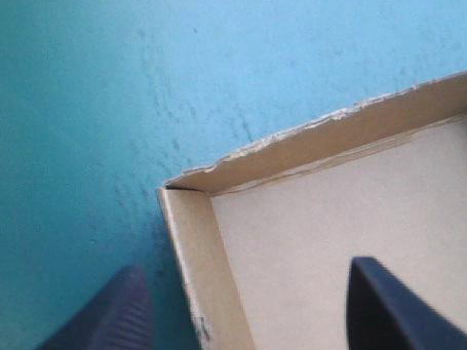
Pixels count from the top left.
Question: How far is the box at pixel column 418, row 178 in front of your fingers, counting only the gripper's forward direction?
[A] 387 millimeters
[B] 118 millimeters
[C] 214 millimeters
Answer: [C]

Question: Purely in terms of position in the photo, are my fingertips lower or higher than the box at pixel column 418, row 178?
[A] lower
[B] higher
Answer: [A]

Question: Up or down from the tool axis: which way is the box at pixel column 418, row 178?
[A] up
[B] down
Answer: [B]

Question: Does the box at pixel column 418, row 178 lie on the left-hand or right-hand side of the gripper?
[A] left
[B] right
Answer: [B]

